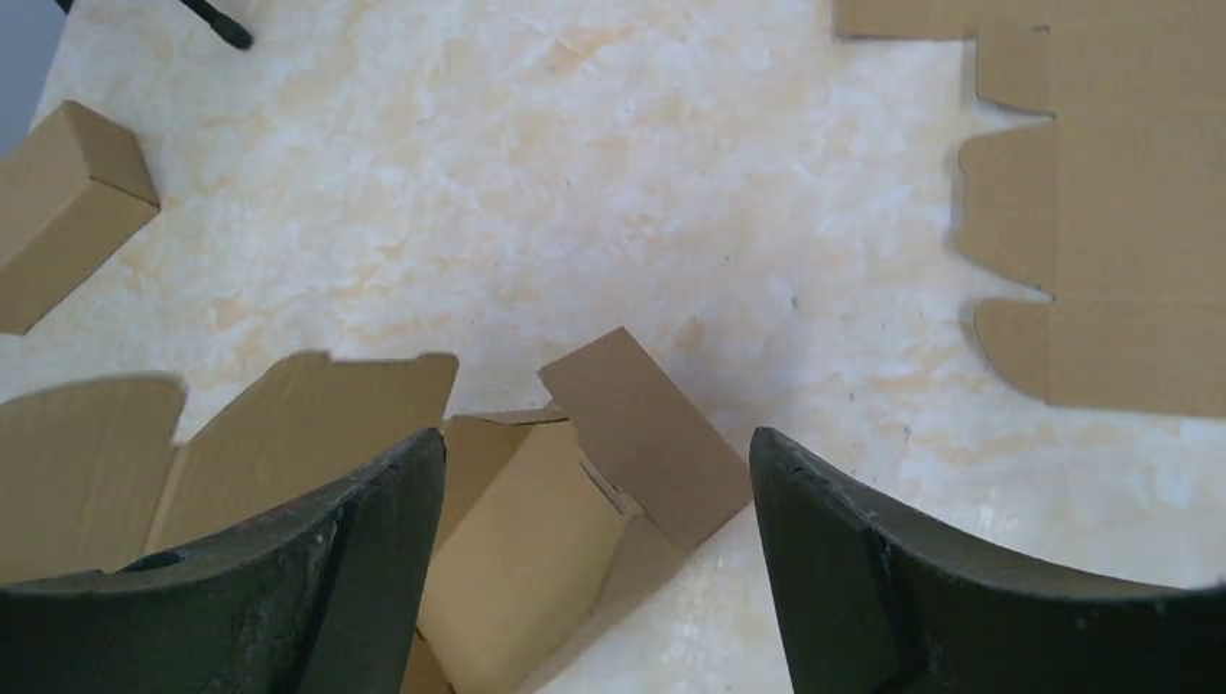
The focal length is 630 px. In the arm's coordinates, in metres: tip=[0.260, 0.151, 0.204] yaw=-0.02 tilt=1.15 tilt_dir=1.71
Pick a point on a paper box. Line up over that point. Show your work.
Paper box: at (1096, 201)
Where the gripper would land: (725, 479)
Gap right in the picture ~ 0.180 m
Gap up in the picture ~ 0.124 m
Picture right, in the arm's axes = (cos(yaw), sin(yaw)) = (cos(-0.02), sin(-0.02)) = (1.000, -0.020)
Picture up, in the arm's axes = (-sin(yaw), cos(yaw)) = (0.020, 1.000)
Move = gap right * picture right + gap up * picture up = 0.180 * (1.000, -0.020) + 0.124 * (0.020, 1.000) = (0.182, 0.120) m
New position = tip + move = (0.260, 0.151) + (0.182, 0.120) = (0.442, 0.271) m
Distance to move = sqrt(0.182**2 + 0.120**2) = 0.218 m
Lined up already (within 0.02 m)? 0.218 >= 0.02, so no
